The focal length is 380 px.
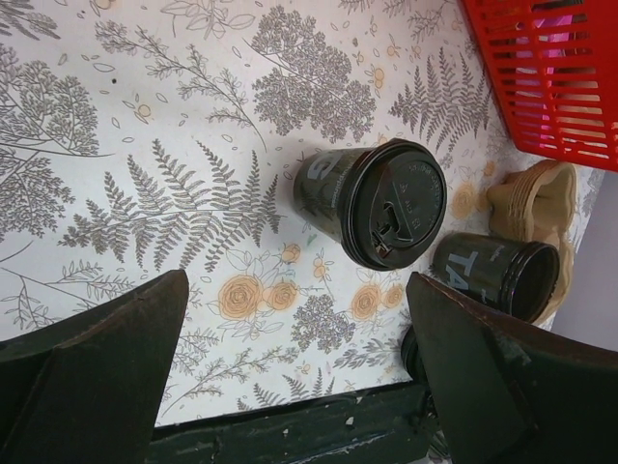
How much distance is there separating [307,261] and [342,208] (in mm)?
119

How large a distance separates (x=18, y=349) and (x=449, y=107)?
0.41m

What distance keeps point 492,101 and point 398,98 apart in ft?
0.49

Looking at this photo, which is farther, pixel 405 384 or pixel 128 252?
pixel 405 384

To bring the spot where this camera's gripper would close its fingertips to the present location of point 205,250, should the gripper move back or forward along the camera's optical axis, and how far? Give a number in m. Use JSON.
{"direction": "forward", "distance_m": 0.140}

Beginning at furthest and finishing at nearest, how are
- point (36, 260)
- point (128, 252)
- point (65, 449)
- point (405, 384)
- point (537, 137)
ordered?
point (405, 384) > point (537, 137) > point (128, 252) > point (36, 260) > point (65, 449)

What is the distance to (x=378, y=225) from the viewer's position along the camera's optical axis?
0.24 m

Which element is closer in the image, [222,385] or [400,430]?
[222,385]

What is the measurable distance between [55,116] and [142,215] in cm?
7.7

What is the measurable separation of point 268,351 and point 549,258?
11.46 inches

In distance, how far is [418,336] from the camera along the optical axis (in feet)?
0.45

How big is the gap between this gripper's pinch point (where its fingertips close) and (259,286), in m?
0.18

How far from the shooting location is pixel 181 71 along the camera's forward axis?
24.8 centimetres

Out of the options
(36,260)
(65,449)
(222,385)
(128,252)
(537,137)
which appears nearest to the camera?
(65,449)

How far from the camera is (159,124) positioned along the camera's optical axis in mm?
250

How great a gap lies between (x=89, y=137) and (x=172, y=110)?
0.178ft

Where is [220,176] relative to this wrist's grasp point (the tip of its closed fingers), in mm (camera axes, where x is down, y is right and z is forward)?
(-62, -59, 132)

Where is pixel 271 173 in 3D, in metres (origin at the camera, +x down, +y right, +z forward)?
(-0.049, -0.024, 0.303)

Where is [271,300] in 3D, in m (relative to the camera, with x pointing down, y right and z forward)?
(0.057, -0.026, 0.335)

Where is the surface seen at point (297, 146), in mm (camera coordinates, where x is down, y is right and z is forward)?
(-72, -3, 309)

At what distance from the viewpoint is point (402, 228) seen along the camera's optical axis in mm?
254

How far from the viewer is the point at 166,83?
0.24 meters

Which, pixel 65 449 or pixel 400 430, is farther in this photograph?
pixel 400 430

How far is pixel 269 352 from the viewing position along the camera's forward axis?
34.9cm

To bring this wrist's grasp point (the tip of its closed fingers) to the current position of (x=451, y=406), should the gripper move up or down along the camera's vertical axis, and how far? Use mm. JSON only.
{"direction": "down", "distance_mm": 31}

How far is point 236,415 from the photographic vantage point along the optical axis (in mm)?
354

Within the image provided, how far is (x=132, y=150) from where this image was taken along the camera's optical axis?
24.5 centimetres
